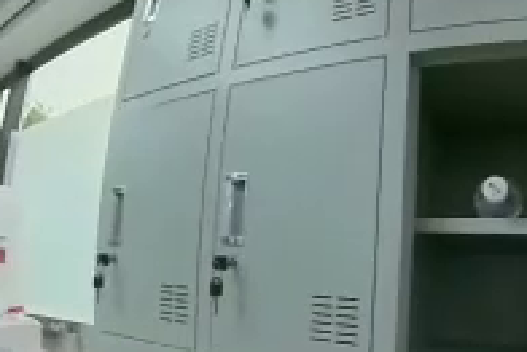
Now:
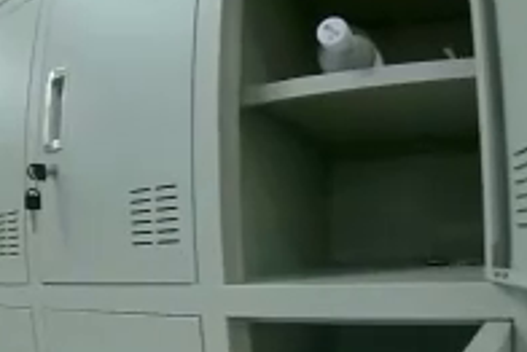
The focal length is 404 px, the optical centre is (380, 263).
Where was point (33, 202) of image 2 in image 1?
[216, 289]
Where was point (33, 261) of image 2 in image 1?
[202, 332]
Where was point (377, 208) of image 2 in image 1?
[485, 296]
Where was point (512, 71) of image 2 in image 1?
out of view
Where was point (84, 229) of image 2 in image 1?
[263, 318]
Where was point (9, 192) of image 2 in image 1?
[179, 267]
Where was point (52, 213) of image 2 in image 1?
[231, 299]
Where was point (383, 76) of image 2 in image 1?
out of view
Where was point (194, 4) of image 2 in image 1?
[378, 145]
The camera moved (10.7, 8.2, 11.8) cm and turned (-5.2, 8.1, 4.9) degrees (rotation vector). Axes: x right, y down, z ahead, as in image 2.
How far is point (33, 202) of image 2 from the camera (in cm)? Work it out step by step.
Same point in image 1: (216, 289)
Lens distortion: too large to triangulate
Depth by eye ≈ 39.0 cm
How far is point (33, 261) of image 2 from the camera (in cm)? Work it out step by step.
Same point in image 1: (202, 332)
Lens distortion: too large to triangulate
Depth by eye ≈ 43.4 cm
